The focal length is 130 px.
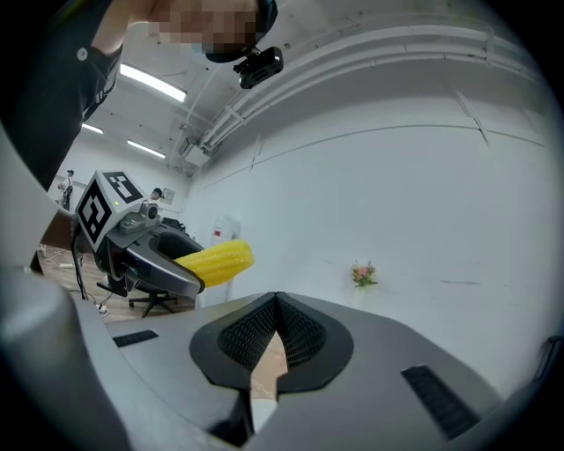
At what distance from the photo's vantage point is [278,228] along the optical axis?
1156 millimetres

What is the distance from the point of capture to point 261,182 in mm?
1458

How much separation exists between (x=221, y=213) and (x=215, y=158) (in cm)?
181.5

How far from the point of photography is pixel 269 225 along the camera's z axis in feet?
4.057

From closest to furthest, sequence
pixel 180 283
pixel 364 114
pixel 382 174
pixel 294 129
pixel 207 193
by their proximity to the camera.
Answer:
pixel 180 283 < pixel 382 174 < pixel 364 114 < pixel 294 129 < pixel 207 193

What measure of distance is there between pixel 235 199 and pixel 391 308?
189.4 cm

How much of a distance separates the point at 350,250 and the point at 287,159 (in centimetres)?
103.2

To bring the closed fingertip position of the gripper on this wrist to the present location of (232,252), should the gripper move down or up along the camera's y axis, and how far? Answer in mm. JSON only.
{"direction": "up", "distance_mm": 24}

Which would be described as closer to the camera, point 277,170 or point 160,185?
point 277,170

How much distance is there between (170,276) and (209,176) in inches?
129.90

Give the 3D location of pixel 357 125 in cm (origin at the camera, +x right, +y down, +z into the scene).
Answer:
(62.1, -82.1, 86.0)

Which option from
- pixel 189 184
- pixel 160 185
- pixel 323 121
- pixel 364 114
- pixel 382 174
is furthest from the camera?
pixel 189 184

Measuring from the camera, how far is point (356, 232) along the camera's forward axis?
0.758 metres

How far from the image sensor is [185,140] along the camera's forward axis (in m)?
2.135

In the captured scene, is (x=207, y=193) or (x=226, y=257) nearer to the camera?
(x=226, y=257)

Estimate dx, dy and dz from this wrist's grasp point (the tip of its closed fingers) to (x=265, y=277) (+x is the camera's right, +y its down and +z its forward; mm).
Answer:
(-137, 409, 1027)

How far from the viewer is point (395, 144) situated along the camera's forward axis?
2.161ft

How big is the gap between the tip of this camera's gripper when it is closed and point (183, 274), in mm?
93

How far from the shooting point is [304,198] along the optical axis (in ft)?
3.446

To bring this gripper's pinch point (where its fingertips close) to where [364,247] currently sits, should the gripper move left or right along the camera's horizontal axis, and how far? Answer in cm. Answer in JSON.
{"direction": "right", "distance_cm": 49.5}

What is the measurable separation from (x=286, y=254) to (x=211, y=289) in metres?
0.965

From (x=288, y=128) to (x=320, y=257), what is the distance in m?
1.501

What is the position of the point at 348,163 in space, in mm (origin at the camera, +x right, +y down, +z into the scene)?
(487, -451, 864)

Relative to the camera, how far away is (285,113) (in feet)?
5.048

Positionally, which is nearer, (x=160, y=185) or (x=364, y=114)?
(x=364, y=114)

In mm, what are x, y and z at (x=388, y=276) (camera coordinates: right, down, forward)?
(583, 280, 591)

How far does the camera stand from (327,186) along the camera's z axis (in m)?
0.943
